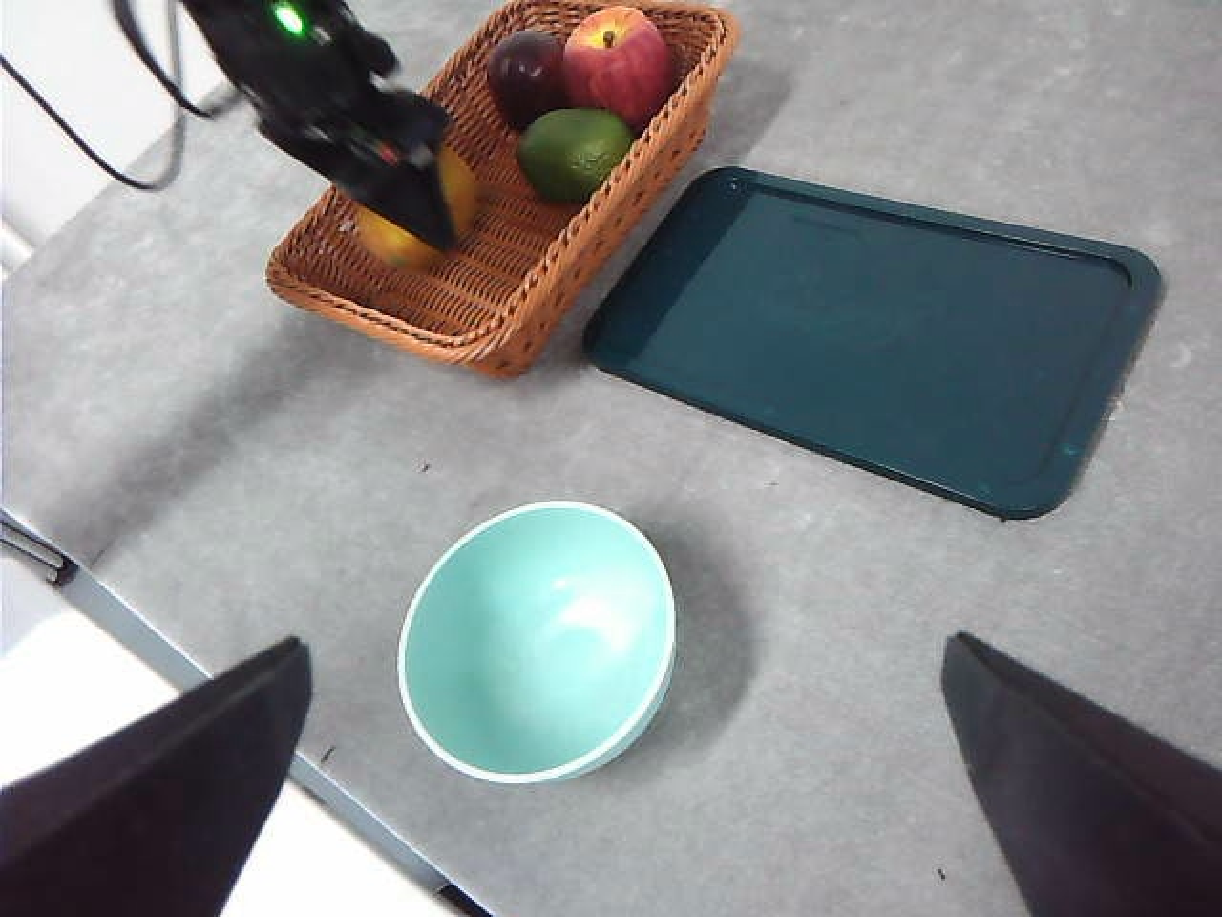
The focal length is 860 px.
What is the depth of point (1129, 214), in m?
0.45
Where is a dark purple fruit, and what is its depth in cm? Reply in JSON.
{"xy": [526, 79], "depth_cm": 55.3}
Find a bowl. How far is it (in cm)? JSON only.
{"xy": [537, 640], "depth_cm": 41.1}
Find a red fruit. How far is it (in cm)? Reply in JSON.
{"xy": [615, 62], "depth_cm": 51.7}
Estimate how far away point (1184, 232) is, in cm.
43.3
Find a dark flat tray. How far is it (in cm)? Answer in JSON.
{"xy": [881, 333], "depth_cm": 44.8}
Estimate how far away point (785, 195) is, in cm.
51.9
